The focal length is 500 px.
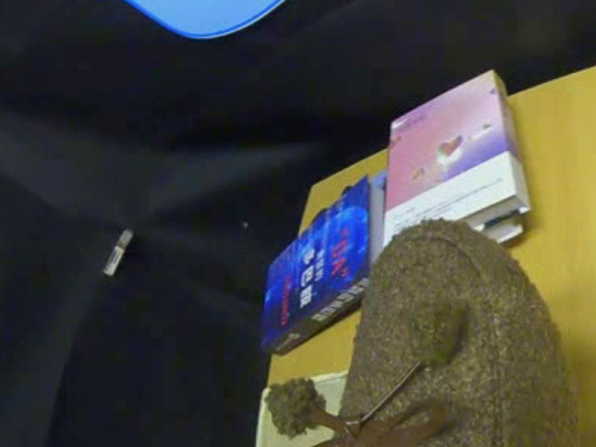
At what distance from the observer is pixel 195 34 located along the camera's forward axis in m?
0.783

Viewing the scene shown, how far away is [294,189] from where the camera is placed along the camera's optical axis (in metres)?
1.116

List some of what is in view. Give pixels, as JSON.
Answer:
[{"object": "fuzzy brown shoe", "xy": [448, 394]}]

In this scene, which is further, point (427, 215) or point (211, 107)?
point (211, 107)

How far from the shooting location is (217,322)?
3.604 feet

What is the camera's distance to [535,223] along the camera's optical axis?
0.503 meters

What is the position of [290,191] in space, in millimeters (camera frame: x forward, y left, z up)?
(1124, 20, 80)

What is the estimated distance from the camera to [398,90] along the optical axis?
32.03 inches

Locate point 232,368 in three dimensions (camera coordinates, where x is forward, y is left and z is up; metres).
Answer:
(1.046, 0.158, -0.337)

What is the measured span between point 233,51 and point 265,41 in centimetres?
6.0

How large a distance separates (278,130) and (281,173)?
0.141 metres

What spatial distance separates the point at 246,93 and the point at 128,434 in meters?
0.742

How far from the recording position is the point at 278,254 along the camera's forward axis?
1205 mm

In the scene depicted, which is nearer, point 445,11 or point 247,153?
point 445,11

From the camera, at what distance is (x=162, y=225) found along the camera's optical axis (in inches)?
45.55

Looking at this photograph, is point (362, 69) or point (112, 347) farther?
point (112, 347)

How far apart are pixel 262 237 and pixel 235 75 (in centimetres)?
49.5

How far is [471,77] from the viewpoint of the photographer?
0.745 metres
